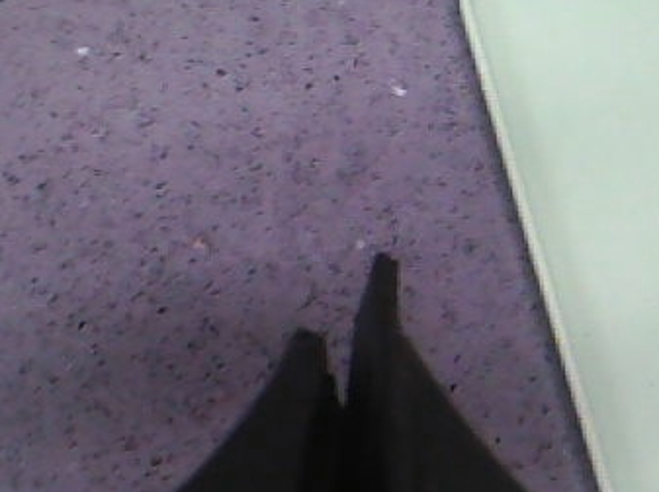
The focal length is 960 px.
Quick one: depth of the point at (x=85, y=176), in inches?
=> The point at (x=85, y=176) sits about 12.8 inches away.
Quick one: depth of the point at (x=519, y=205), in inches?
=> The point at (x=519, y=205) sits about 12.4 inches away.
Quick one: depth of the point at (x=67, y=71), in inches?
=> The point at (x=67, y=71) sits about 13.2 inches away.
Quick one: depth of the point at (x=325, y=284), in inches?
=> The point at (x=325, y=284) sits about 12.6 inches away.
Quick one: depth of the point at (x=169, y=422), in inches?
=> The point at (x=169, y=422) sits about 12.0 inches away.
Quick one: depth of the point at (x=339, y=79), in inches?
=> The point at (x=339, y=79) sits about 13.3 inches away.
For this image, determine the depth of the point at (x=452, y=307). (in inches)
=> Maybe 12.6 inches.
